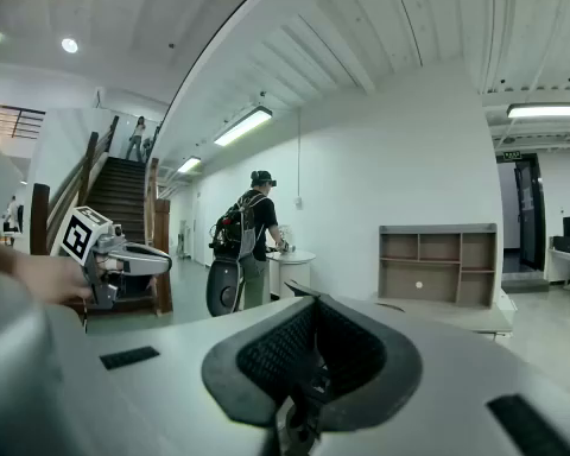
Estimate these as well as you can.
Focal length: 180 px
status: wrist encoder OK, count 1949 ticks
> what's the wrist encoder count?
1949 ticks
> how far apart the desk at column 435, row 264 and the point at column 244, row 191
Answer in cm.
Measured point to point, the desk at column 435, row 264 and the point at column 244, row 191 are 293 cm apart.
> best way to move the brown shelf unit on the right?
Hold the outer frame on both sides and keep it upright.
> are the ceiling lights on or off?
On
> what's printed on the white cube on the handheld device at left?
A black-and-white square marker pattern
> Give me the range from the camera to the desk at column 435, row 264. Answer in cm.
By my estimate, the desk at column 435, row 264 is 113 cm from the camera.
